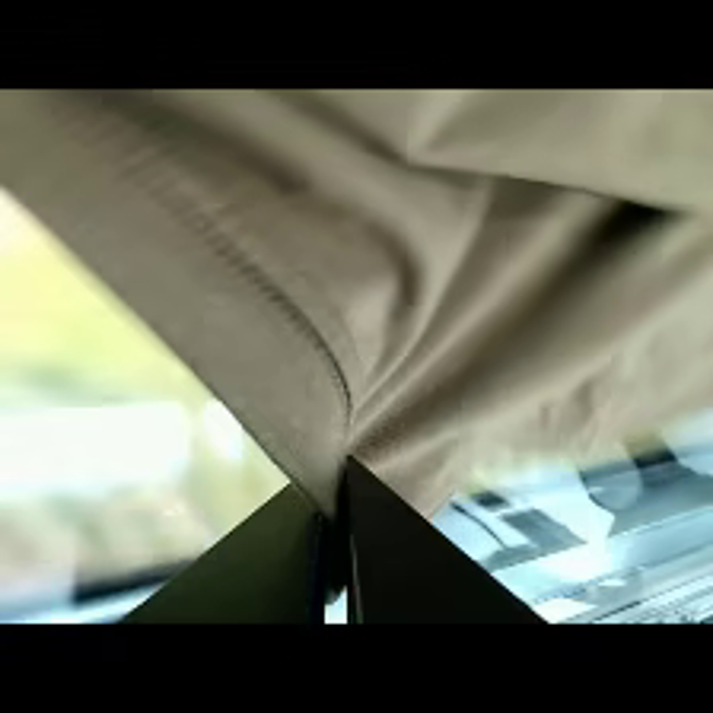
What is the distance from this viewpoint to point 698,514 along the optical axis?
440mm

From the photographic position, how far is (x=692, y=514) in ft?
1.43

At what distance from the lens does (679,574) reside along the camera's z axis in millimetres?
489

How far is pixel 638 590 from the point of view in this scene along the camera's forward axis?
0.47m

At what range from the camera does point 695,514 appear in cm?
43.9
